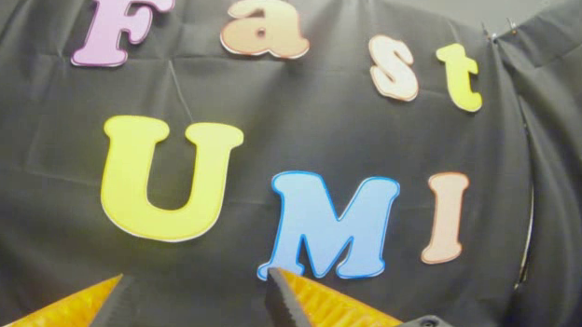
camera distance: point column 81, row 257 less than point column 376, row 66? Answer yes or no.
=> Yes
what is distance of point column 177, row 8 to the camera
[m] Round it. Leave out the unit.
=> 0.74
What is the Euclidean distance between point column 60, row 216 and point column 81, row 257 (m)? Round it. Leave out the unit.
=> 0.13
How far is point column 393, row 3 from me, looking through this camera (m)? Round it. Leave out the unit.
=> 0.91
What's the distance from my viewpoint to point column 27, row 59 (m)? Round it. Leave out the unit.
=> 0.59
